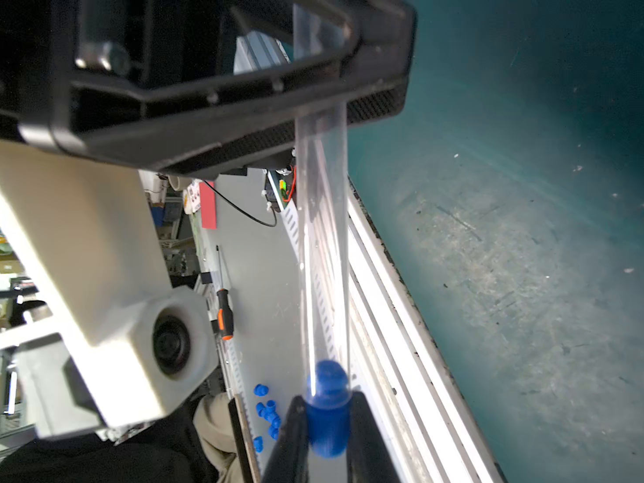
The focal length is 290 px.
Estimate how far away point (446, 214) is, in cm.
22.7
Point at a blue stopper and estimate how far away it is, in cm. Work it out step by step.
Pixel: (334, 415)
Edge pixels: (307, 408), (349, 408)
Size in the image = 349 − 307 = 42 px
Actual size ≈ 1.2 cm
Distance = focal length × actual size ÷ size in the image = 290 × 1.2 ÷ 42 = 8.3 cm
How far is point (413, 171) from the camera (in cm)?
24.8
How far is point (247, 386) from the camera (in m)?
0.570
